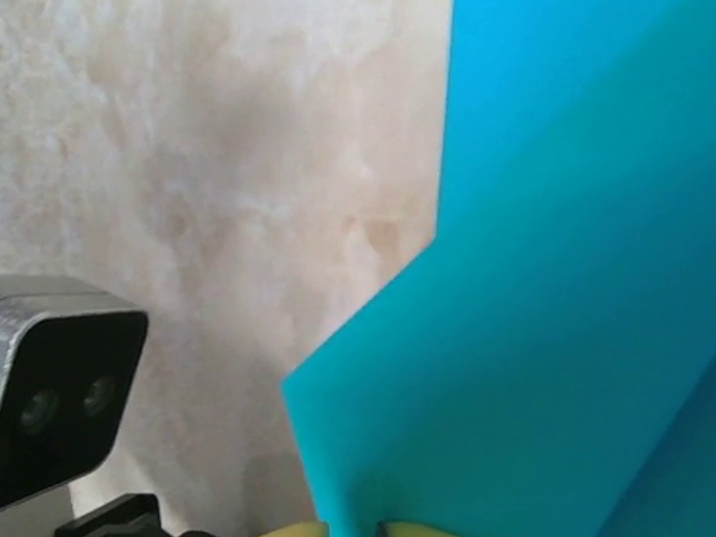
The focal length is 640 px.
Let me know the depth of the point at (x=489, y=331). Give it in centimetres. 7.6
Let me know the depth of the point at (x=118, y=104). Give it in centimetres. 23.6
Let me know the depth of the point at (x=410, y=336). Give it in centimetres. 8.3
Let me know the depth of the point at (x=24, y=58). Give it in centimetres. 33.1
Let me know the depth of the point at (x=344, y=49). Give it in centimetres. 13.6
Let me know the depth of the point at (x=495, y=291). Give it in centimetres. 7.5
